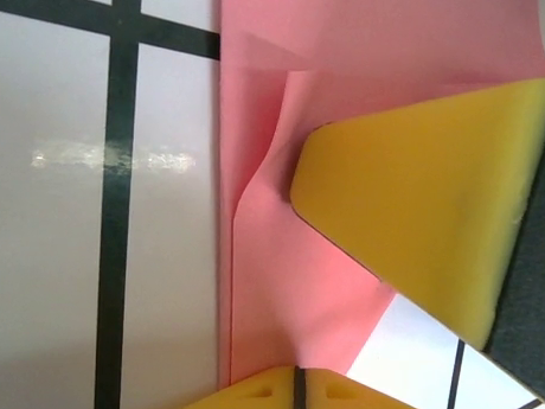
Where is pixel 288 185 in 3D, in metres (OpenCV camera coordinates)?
(0.003, -0.003, 0.085)

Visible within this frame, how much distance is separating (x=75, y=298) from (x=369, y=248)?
0.04m

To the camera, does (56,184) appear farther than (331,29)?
No

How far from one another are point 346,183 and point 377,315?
0.04 meters

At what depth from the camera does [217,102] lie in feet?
0.25

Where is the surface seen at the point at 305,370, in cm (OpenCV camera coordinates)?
(0.6, 3.1, 8.8)

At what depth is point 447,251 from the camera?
2.31 inches

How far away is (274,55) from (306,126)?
0.045ft

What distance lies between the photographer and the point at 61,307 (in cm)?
6.6

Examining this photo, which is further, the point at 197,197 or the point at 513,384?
the point at 513,384

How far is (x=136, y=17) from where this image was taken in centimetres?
6.6

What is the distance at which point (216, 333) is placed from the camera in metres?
0.08

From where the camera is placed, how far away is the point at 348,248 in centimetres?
7.0

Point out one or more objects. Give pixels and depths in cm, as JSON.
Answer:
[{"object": "paper", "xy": [366, 30], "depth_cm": 9.2}]

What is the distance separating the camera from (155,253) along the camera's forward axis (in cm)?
7.3

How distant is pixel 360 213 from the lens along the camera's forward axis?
0.07 meters

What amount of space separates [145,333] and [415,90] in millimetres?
75
